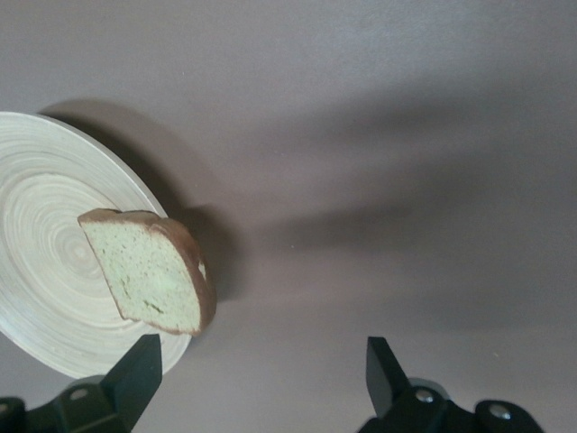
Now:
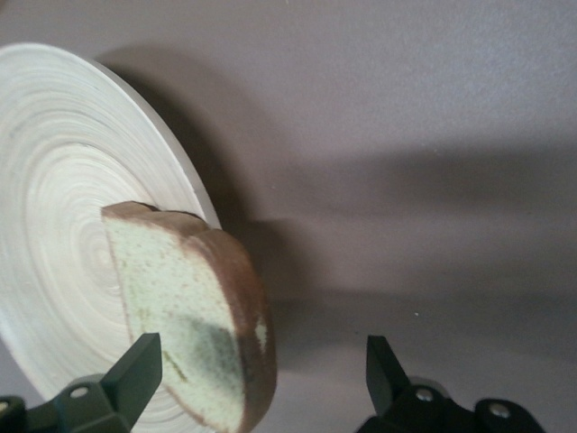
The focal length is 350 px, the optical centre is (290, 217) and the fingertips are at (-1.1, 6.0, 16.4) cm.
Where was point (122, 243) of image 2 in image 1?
[100, 237]
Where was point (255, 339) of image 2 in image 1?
[199, 272]
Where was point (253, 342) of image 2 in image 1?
[198, 274]
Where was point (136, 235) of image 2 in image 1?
[112, 230]
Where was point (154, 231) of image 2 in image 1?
[126, 225]
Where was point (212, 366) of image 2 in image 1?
[178, 296]
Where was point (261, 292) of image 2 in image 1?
[198, 247]
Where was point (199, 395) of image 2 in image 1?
[173, 316]
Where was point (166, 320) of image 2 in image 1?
[143, 279]
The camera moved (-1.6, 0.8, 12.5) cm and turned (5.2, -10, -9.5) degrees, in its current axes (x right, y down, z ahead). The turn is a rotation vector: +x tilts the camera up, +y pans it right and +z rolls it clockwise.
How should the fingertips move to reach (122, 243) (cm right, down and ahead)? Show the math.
In image 1: (100, 237)
Lens distortion: small
Corrected for the turn = (100, 237) rotated by (-5.2, 10, 9.5) degrees = (169, 242)
Shift in x = 169 - 122 = 47 px
Pixels from centre = 169 - 290 = -121 px
Depth = (focal length * move right - pixels from centre * move ahead) / shift = (350 * (-1.6) - (-121) * 12.5) / 47 = (-560 - (-1512.5)) / 47 = 952.5 / 47 = 20.3 cm
Right of the camera = (x - centre x) * depth / focal length = (122 - 290) * 20.3 / 350 = -9.7 cm
Down from the camera = (y - centre y) * depth / focal length = (243 - 217) * 20.3 / 350 = 1.5 cm
Offset = (right, down, depth) - fingertips = (-9.7, 1.5, 20.3) - (-1.1, 6.0, 16.4) = (-8.6, -4.5, 3.9) cm
Between the fingers? no
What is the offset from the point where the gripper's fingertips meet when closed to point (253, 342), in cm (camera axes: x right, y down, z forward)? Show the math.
In image 1: (198, 274)
Lens distortion: small
Corrected for the turn = (198, 274) rotated by (-5.2, 10, 9.5) degrees = (249, 294)
Shift in y = 294 - 342 = -48 px
Pixels from centre = 294 - 217 = 77 px
Depth = (focal length * move down - pixels from centre * move ahead) / shift = (350 * 0.8 - 77 * 12.5) / (-48) = (280 - 962.5) / (-48) = -682.5 / (-48) = 14.2 cm
Right of the camera = (x - centre x) * depth / focal length = (253 - 290) * 14.2 / 350 = -1.5 cm
Down from the camera = (y - centre y) * depth / focal length = (342 - 217) * 14.2 / 350 = 5.1 cm
Offset = (right, down, depth) - fingertips = (-1.5, 5.1, 14.2) - (-1.1, 6.0, 16.4) = (-0.4, -0.9, -2.2) cm
Between the fingers? maybe
